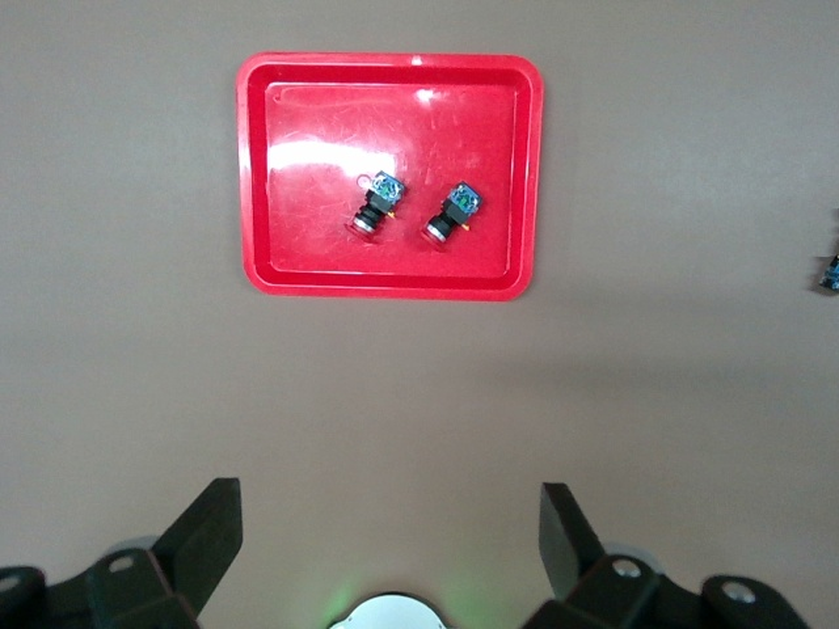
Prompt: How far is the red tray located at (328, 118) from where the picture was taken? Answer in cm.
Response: ~57.9 centimetres.

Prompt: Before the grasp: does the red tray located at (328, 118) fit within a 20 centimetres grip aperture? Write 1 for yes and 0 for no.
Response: 0

